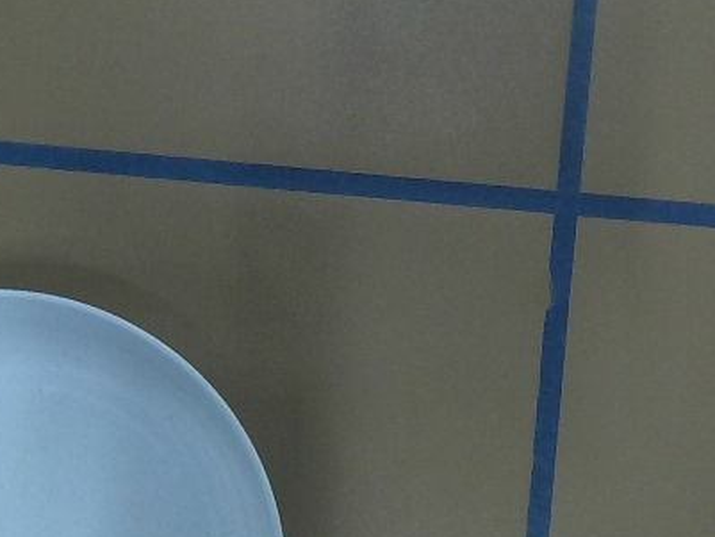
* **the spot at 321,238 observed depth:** 354 millimetres
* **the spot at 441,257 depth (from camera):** 351 millimetres
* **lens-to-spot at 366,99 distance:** 359 millimetres
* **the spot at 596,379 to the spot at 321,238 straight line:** 132 millimetres
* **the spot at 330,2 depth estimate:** 363 millimetres
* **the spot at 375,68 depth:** 360 millimetres
